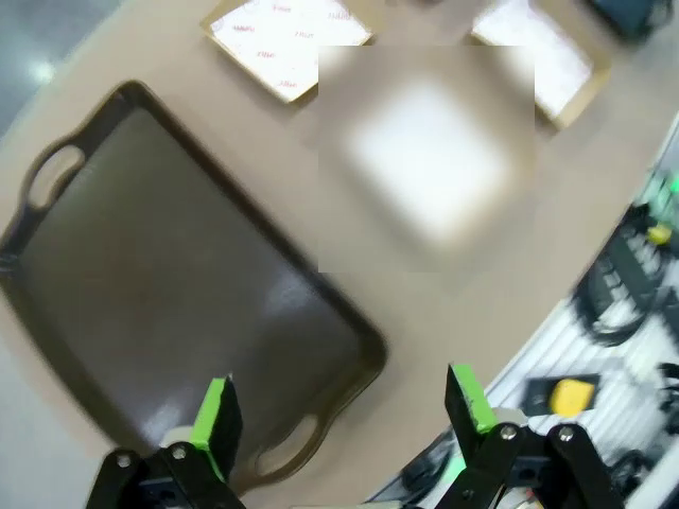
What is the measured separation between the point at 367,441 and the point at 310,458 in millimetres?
66

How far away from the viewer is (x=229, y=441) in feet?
0.376

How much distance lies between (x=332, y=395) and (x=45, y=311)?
0.338m

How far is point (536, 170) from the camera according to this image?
1.188ft

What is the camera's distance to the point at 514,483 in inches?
3.45

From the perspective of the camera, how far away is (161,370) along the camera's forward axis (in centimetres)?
35.0

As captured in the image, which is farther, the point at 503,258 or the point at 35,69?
the point at 35,69

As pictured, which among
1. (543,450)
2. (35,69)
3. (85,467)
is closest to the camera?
(543,450)

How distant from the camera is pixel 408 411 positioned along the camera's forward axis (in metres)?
0.358

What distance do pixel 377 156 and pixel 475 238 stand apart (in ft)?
0.410

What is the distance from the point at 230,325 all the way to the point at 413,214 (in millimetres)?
202

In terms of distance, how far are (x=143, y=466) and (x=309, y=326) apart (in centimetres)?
27.0

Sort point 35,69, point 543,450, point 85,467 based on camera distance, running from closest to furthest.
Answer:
point 543,450, point 85,467, point 35,69

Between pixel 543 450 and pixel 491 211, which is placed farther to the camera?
pixel 491 211

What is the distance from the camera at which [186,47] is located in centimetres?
35.4

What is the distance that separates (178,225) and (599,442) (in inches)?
28.90

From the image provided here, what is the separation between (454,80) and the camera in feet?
1.175

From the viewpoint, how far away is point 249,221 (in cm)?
35.1

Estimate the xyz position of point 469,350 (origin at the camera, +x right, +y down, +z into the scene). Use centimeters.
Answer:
(13.0, 9.0, 36.1)

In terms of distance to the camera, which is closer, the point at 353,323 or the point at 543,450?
the point at 543,450

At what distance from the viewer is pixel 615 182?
0.365 meters

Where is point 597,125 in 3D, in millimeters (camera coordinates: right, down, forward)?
(307, -159, 363)

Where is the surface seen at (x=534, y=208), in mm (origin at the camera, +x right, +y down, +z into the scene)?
(203, -54, 362)
